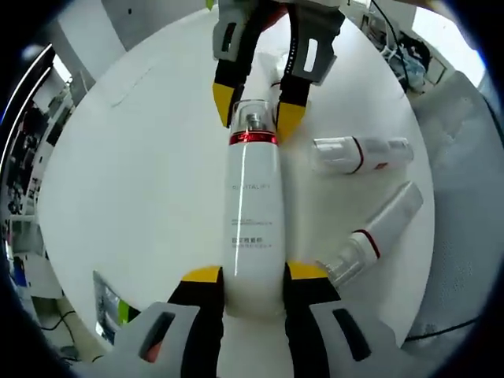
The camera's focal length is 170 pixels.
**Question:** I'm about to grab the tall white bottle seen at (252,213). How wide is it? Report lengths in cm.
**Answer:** My estimate is 3.8cm.

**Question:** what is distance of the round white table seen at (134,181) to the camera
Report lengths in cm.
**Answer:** About 15.9cm.

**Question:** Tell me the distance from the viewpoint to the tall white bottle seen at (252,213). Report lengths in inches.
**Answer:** 3.9in or so.

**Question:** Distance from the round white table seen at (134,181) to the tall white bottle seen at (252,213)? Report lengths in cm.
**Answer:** They're about 15.4cm apart.

